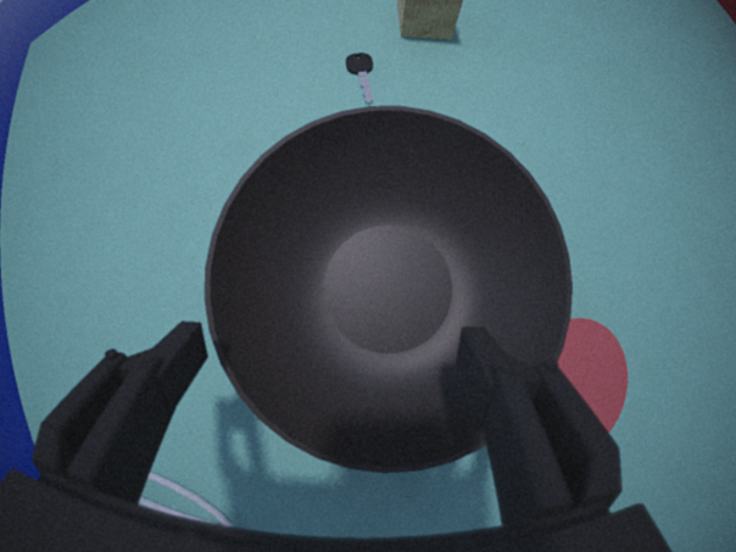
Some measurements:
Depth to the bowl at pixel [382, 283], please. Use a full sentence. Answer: Relative to the camera, the bowl at pixel [382, 283] sits at a depth of 19.2 centimetres.
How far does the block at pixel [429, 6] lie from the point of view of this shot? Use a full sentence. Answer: The distance from the camera to the block at pixel [429, 6] is 19.0 centimetres.
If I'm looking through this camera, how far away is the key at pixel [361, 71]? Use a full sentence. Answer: From where the picture was taken, the key at pixel [361, 71] is about 21.3 centimetres away.
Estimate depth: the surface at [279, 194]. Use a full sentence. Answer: The camera is separated from the surface at [279, 194] by 17.2 centimetres.
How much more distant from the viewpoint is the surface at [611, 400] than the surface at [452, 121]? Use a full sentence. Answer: The distance from the camera to the surface at [611, 400] exceeds that to the surface at [452, 121] by 2.4 centimetres.
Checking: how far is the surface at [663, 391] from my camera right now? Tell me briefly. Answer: The scene depth at the surface at [663, 391] is 18.8 centimetres.
